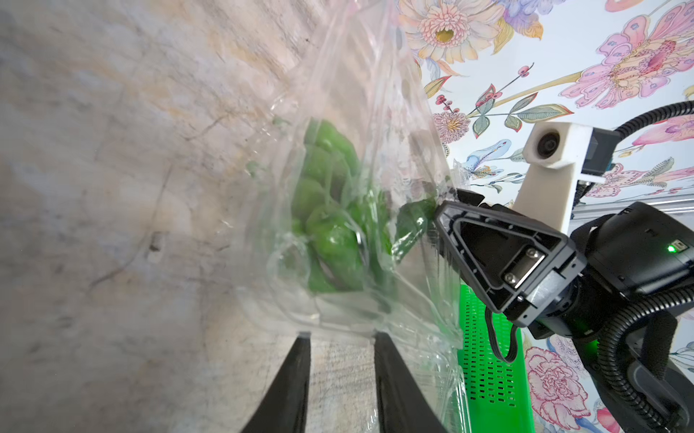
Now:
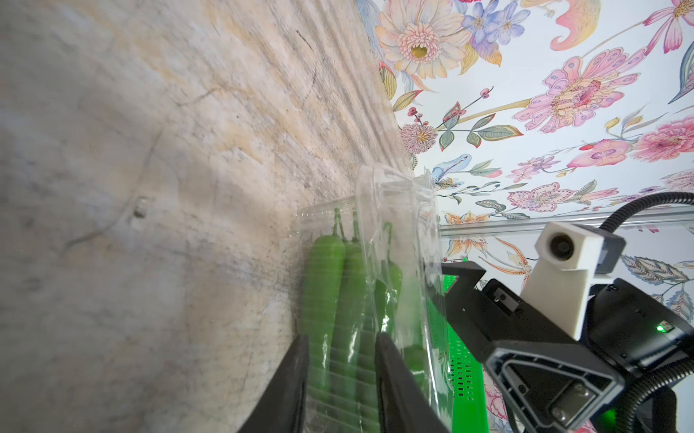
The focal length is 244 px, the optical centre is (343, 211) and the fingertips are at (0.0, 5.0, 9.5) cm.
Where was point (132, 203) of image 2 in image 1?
[148, 238]
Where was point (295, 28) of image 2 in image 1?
[304, 37]
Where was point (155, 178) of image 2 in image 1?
[168, 213]
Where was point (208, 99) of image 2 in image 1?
[216, 128]
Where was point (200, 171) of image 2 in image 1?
[210, 199]
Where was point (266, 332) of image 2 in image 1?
[283, 345]
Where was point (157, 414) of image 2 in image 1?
[179, 427]
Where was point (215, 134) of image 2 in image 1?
[224, 160]
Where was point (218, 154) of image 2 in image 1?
[228, 179]
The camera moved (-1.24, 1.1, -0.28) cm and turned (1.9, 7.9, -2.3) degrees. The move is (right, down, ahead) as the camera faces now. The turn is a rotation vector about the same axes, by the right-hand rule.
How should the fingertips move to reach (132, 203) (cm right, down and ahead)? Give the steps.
In image 1: (148, 238)
Lens distortion: small
Corrected for the turn = (148, 238) rotated by (-1.9, -7.9, 2.3) degrees = (83, 241)
Disparity in x = 83 - 132 = -49 px
Pixels from centre = 83 - 343 = -260 px
Depth = (focal length * move right - pixels from centre * move ahead) / disparity = (244 * (-1.24) - (-260) * (-0.28)) / (-49) = (-302.56 - 72.8) / (-49) = -375.36 / (-49) = 7.7 cm
Right of the camera = (x - centre x) * depth / focal length = (132 - 343) * 7.7 / 244 = -6.7 cm
Down from the camera = (y - centre y) * depth / focal length = (203 - 211) * 7.7 / 244 = -0.3 cm
Offset = (right, down, depth) - fingertips = (-6.7, -0.3, 7.7) - (0.0, 5.0, 9.5) = (-6.7, -5.3, -1.8) cm
Between the fingers? no
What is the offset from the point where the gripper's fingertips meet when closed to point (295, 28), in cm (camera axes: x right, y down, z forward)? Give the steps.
In image 1: (304, 37)
Lens distortion: small
Corrected for the turn = (304, 37) rotated by (-1.9, -7.9, 2.3) degrees = (277, 42)
Disparity in x = 277 - 295 = -18 px
Pixels from centre = 277 - 343 = -66 px
Depth = (focal length * move right - pixels from centre * move ahead) / disparity = (244 * (-1.24) - (-66) * (-0.28)) / (-18) = (-302.56 - 18.48) / (-18) = -321.04 / (-18) = 17.8 cm
Right of the camera: about -3.6 cm
Down from the camera: about -12.5 cm
Offset = (right, down, depth) - fingertips = (-3.6, -12.5, 17.8) - (0.0, 5.0, 9.5) = (-3.6, -17.5, 8.3) cm
Between the fingers? no
